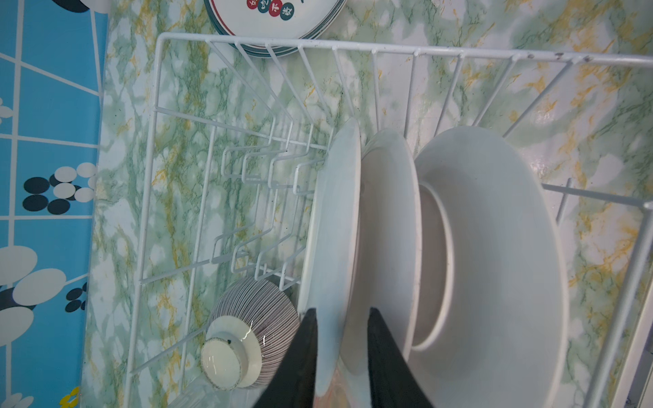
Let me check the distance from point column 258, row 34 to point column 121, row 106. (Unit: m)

0.264 m

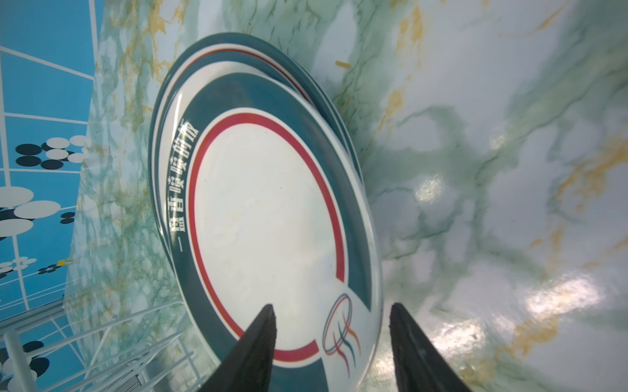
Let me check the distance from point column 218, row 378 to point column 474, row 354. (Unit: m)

0.122 m

